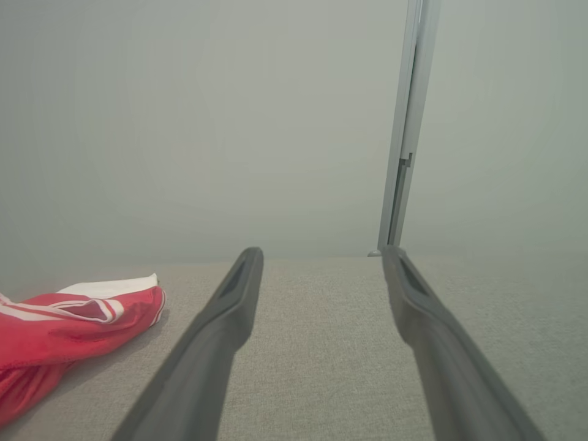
Q: Find which of pixel column 212, row 47 and pixel column 298, row 373 lies farther from the camera.
A: pixel column 212, row 47
Q: Estimate, in the real 3D scene, the distance from pixel column 67, row 35 to pixel column 11, row 372. Round it.
A: around 0.57 m
Q: Work out how far pixel column 410, row 149 is from the camera's viewpoint. Round it.
A: around 0.71 m
Q: What distance is pixel column 11, row 372 from the camera at? Round it.
A: around 0.23 m
Q: depth of pixel column 555, row 406
Round it.
A: around 0.23 m
Q: Pixel column 536, row 203 — depth? Round it.
A: around 0.79 m
Q: Camera distance of pixel column 67, row 35? Round it.
A: around 0.55 m
